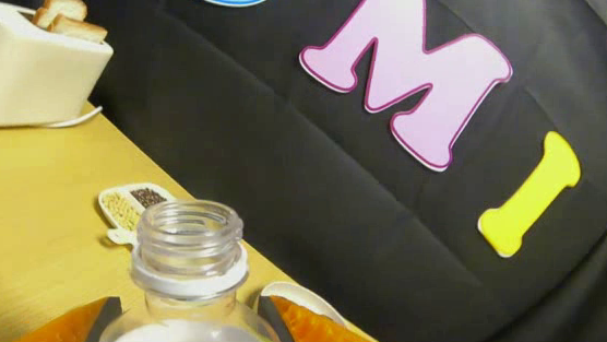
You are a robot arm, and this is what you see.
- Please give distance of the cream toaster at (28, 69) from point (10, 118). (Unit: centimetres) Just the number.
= 9
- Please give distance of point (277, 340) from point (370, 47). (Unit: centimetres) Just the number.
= 59
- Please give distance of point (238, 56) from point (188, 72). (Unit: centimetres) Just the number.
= 10
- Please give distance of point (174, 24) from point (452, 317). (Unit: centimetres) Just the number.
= 90
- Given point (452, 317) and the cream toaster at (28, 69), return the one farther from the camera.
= point (452, 317)
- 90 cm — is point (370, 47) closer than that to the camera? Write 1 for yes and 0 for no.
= 1
